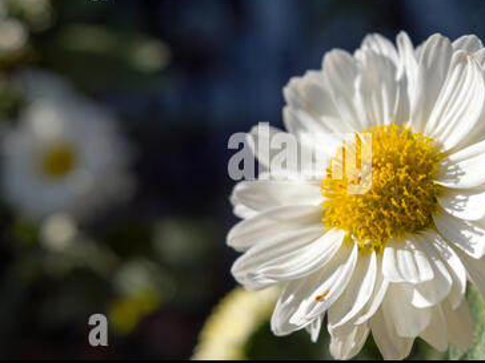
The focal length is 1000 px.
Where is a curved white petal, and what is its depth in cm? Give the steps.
Position in the image: (287, 257)
Edges: (233, 275), (343, 237)
Apparent size = √((343 - 233)² + (275 - 237)²) = 116 px
True size ≈ 2.0 cm
Depth = focal length · true size / apparent size = 1000 · 2.0 / 116 = 17.2 cm
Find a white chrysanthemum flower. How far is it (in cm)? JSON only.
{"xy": [412, 196], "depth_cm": 17.2}
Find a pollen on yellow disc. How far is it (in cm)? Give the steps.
Position in the image: (381, 185)
Edges: (343, 229), (425, 137)
Apparent size = √((425 - 343)² + (229 - 137)²) = 123 px
True size ≈ 2.2 cm
Depth = focal length · true size / apparent size = 1000 · 2.2 / 123 = 17.9 cm
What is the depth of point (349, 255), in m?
0.174
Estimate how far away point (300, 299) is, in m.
0.169
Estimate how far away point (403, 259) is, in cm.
16.4
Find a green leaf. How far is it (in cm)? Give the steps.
Position in the image: (484, 331)
Edges: (481, 295), (483, 359)
Apparent size = √((483 - 481)² + (359 - 295)²) = 64 px
True size ≈ 1.1 cm
Depth = focal length · true size / apparent size = 1000 · 1.1 / 64 = 17.2 cm
